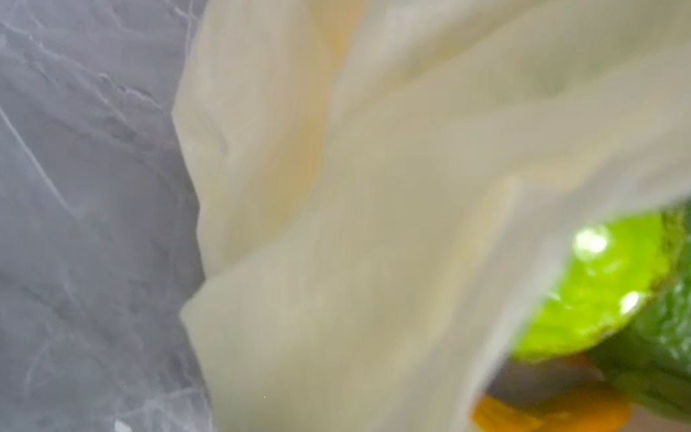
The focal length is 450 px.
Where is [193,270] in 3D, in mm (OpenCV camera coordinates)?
(-53, 17, 148)

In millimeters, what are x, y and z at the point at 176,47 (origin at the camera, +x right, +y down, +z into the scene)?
(-64, -59, 155)

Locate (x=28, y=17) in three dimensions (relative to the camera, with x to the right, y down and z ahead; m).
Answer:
(-0.116, -0.068, 0.143)

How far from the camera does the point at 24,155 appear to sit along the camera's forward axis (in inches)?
5.41

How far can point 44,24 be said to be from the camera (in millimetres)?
144

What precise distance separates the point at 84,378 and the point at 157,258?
4.1 cm

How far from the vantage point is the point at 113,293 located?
140mm

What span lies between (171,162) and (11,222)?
0.056 meters

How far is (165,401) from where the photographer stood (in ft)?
0.463

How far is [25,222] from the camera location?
0.135 m

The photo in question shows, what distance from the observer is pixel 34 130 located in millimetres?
139

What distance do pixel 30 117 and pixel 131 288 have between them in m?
0.067

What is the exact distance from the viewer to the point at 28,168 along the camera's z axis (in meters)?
0.137

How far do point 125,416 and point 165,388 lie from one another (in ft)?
0.046

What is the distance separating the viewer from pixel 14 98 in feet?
0.455

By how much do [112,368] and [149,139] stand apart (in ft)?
0.237

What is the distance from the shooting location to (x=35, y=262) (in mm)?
135

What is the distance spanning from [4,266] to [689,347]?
19.9 centimetres
